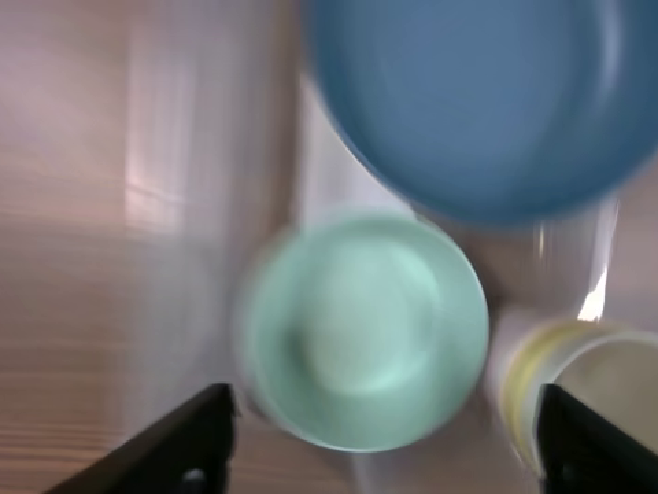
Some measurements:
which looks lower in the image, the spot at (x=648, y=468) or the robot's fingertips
the spot at (x=648, y=468)
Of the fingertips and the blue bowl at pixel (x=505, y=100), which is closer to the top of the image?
the blue bowl at pixel (x=505, y=100)
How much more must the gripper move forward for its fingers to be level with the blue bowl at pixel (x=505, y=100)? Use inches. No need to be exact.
9 in
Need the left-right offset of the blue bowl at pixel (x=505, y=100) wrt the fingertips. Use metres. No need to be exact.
right by 0.07 m
